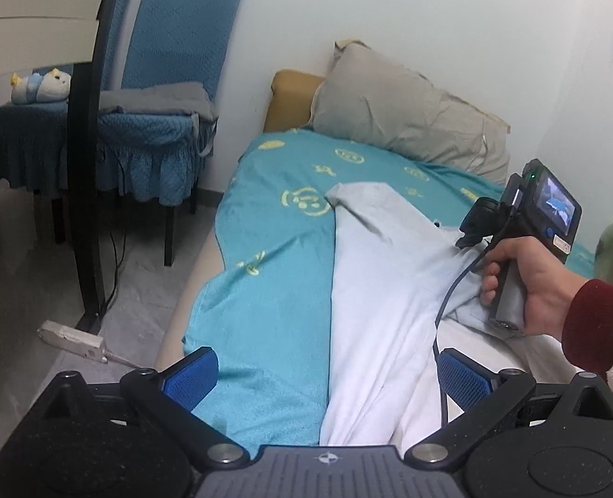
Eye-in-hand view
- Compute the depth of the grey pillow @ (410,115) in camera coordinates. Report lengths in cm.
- ~95.5 centimetres
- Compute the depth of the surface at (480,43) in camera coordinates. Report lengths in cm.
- ~100.6 centimetres
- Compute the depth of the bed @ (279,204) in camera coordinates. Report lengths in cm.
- ~50.1 centimetres
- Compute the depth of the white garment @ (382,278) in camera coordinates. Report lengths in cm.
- ~33.6 centimetres
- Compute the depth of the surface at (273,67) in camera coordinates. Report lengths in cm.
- ~107.3 centimetres
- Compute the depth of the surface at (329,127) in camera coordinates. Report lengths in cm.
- ~98.8 centimetres
